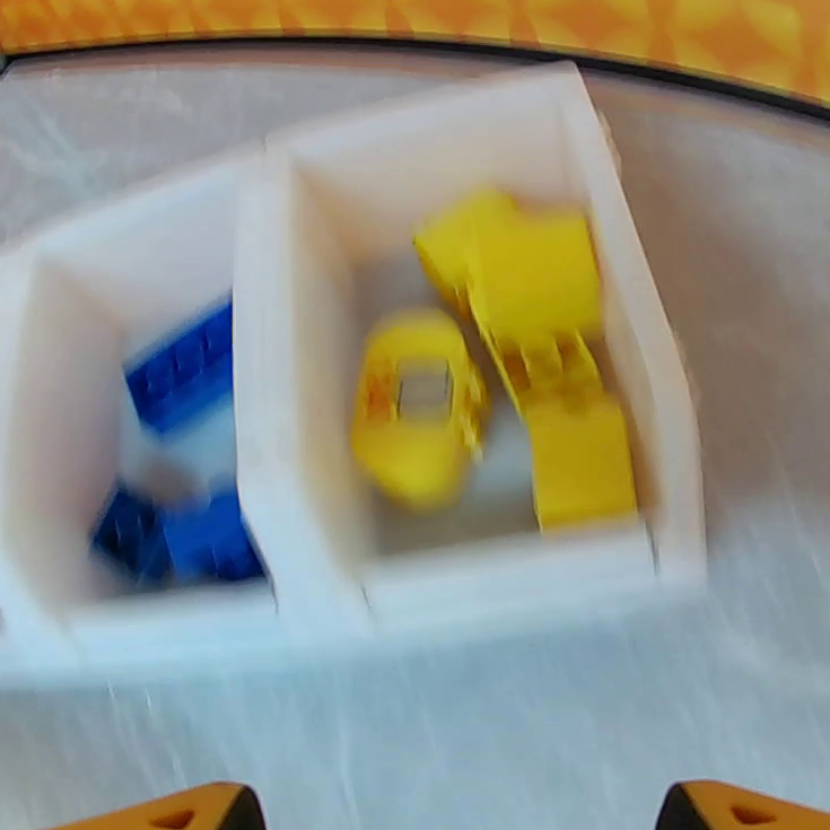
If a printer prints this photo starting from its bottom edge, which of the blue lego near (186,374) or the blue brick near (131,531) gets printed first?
the blue brick
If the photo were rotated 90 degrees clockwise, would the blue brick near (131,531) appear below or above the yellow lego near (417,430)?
above
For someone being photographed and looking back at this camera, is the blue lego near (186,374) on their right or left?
right
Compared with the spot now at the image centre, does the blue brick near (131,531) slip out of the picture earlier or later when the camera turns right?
earlier
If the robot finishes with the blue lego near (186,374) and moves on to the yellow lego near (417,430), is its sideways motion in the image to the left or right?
right
